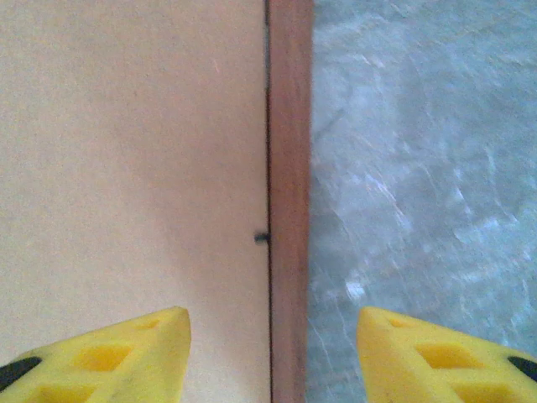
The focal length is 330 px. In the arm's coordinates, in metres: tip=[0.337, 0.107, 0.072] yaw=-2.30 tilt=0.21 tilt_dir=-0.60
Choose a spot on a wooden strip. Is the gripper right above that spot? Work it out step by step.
Wooden strip: pixel (289, 17)
Where the gripper would land: (276, 248)
Gap right in the picture ≈ 0.004 m
Gap up in the picture ≈ 0.093 m
Picture right, in the arm's axes = (cos(yaw), sin(yaw)) = (cos(-2.30), sin(-2.30)) = (-0.666, -0.746)
Picture up, in the arm's axes = (-sin(yaw), cos(yaw)) = (0.746, -0.666)
Move = gap right × picture right + gap up × picture up = 0.004 × (-0.666, -0.746) + 0.093 × (0.746, -0.666) = (0.067, -0.065) m
New position = tip + move = (0.337, 0.107) + (0.067, -0.065) = (0.404, 0.042) m
Distance to move = √(0.067² + (-0.065)²) = 0.093 m
Lined up (within 0.02 m)? 0.093 ≥ 0.02, so no
